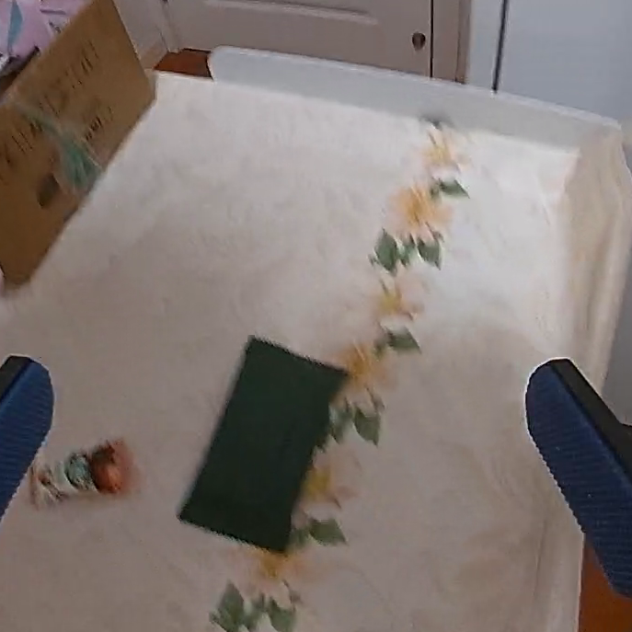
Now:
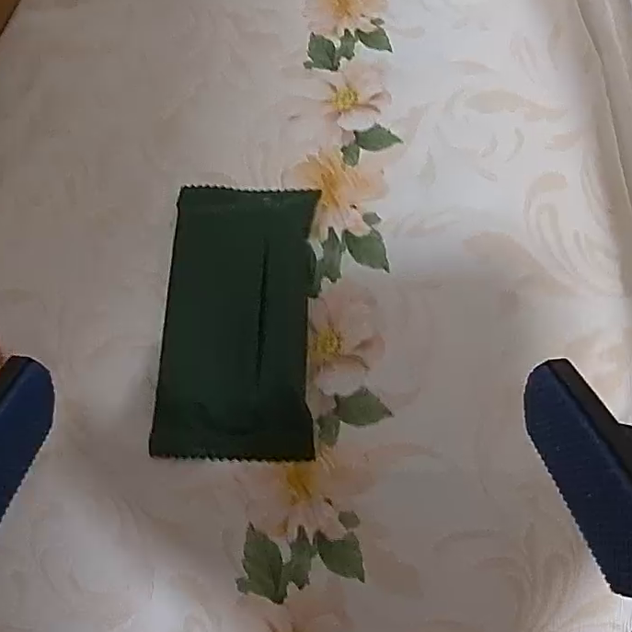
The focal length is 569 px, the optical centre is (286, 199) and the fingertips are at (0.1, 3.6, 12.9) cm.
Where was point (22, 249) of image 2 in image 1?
[119, 341]
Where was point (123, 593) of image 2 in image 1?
[130, 604]
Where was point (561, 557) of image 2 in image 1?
out of view
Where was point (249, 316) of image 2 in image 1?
[272, 448]
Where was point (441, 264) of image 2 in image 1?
[414, 454]
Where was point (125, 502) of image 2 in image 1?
[150, 545]
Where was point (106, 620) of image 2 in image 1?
[112, 620]
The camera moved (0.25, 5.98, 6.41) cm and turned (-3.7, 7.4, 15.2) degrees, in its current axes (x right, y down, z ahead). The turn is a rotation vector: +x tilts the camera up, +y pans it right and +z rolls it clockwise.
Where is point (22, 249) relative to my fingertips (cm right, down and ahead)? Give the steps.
Match in image 1: (119, 341)
Lens distortion: too large to triangulate
Depth by eye ≈ 20.5 cm
Right of the camera ≈ -10.4 cm
Down from the camera ≈ 2.0 cm
Offset = (right, down, depth) − fingertips = (-10.4, 2.0, 20.5) − (0.1, 3.6, 12.9) = (-10.5, -1.6, 7.6) cm
Is that point where the fingertips would close? no
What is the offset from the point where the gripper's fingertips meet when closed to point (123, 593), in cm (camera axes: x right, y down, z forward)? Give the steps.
Match in image 1: (130, 604)
Lens distortion: too large to triangulate
Depth by eye ≈ 13.6 cm
Right of the camera ≈ -4.9 cm
Down from the camera ≈ 11.9 cm
Offset = (right, down, depth) − fingertips = (-4.9, 11.9, 13.6) − (0.1, 3.6, 12.9) = (-5.0, 8.3, 0.7) cm
Is that point where the fingertips would close? no
